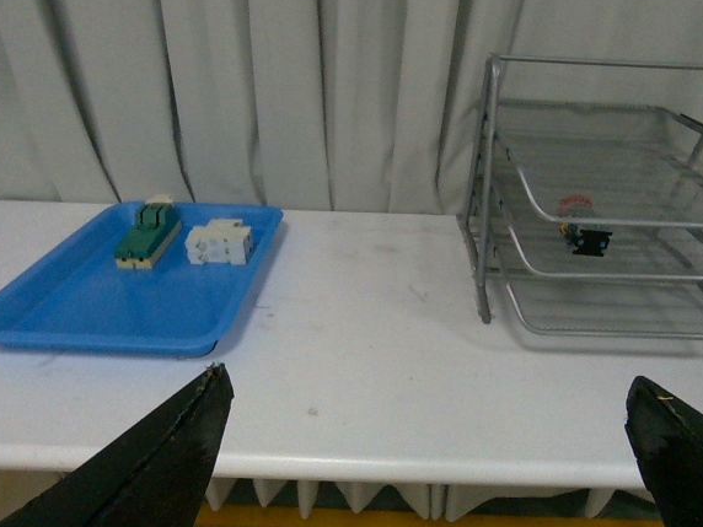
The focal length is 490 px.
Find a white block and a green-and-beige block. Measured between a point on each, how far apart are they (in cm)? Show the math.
White block: pixel (221, 241), depth ≈ 62.0 cm
Green-and-beige block: pixel (148, 232), depth ≈ 64.0 cm
Offset in the image plane ≈ 10.5 cm
Depth offset = 64.0 − 62.0 = 2.0 cm
Distance = √(offset in the image plane² + depth offset²) = √(10.5² + 2.0²) = 10.7 cm
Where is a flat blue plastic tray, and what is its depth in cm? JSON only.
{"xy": [95, 305], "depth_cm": 55.7}
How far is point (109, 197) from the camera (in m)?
0.771
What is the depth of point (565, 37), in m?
0.613
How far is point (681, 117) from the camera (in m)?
0.631
